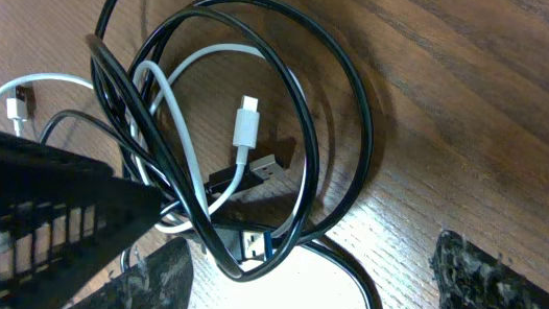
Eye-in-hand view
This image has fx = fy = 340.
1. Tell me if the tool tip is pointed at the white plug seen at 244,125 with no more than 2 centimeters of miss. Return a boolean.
False
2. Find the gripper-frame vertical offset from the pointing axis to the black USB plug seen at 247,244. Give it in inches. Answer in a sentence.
In the gripper's frame, the vertical correction needed to align with the black USB plug seen at 247,244 is 1.2 inches down.
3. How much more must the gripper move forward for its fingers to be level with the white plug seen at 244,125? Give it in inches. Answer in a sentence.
Depth-wise, along the approach, the white plug seen at 244,125 lies in front of the fingers by 2.7 inches.
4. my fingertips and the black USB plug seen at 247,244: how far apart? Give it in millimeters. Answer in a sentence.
The gap from the gripper tips to the black USB plug seen at 247,244 is around 64 millimeters.
